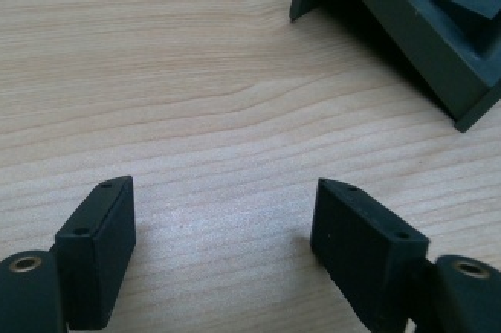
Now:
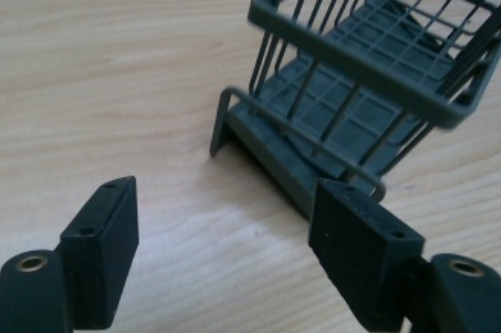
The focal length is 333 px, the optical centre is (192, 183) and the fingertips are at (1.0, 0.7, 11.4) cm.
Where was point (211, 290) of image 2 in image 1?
[281, 165]
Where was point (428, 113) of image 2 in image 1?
out of view
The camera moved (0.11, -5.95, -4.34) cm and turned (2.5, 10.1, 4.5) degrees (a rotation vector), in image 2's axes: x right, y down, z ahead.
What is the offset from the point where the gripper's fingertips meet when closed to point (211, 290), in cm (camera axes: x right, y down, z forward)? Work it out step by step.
In image 1: (281, 165)
Lens distortion: small
With the camera's turn undone = (281, 165) rotated by (-2.5, -10.1, -4.5) degrees = (219, 175)
Disparity in y = 175 - 290 = -115 px
Pixels from centre = 175 - 183 = -8 px
Depth = (focal length * move down - pixels from centre * move ahead) / disparity = (333 * (-5.95) - (-8) * (-4.34)) / (-115) = (-1981.35 - 34.72) / (-115) = -2016.07 / (-115) = 17.5 cm
Right of the camera = (x - centre x) * depth / focal length = (211 - 192) * 17.5 / 333 = 1.0 cm
Down from the camera = (y - centre y) * depth / focal length = (290 - 183) * 17.5 / 333 = 5.6 cm
From the fingertips = (right, down, depth) - fingertips = (1.0, 5.6, 17.5) - (1.0, 0.7, 11.4) = (0.0, 4.9, 6.1) cm
Between the fingers? no
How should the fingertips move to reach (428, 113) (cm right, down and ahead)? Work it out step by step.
In image 1: out of view, so can't triangulate
Depth: about 12.3 cm
Right of the camera = (x - centre x) * depth / focal length = (428 - 192) * 12.3 / 333 = 8.7 cm
Down from the camera = (y - centre y) * depth / focal length = (113 - 183) * 12.3 / 333 = -2.6 cm
From the fingertips = (right, down, depth) - fingertips = (8.7, -2.6, 12.3) - (1.0, 0.7, 11.4) = (7.7, -3.3, 0.9) cm
Between the fingers? no
